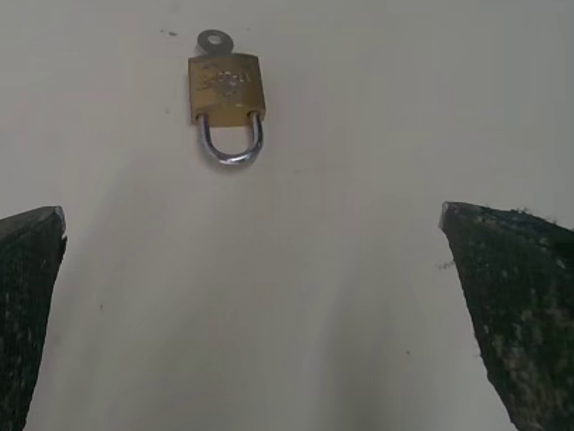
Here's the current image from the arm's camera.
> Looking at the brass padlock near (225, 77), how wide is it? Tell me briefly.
Best guess: 0.022 meters.
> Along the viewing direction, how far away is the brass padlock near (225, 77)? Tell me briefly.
Depth: 0.173 meters.
